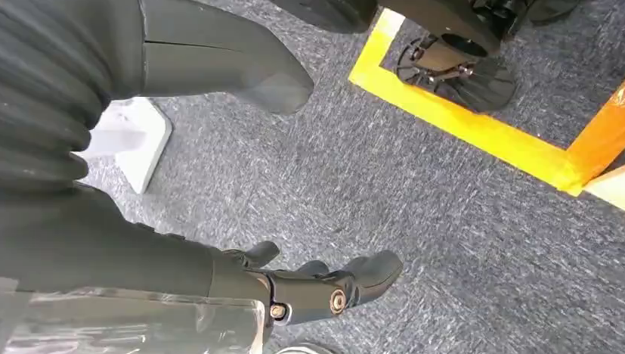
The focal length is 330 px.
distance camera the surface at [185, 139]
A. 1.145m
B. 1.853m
A

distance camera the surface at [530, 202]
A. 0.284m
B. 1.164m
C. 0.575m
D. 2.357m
C

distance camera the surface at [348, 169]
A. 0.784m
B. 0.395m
A

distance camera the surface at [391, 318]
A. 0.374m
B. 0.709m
B

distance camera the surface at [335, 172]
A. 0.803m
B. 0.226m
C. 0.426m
A

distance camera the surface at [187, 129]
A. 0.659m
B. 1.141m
B

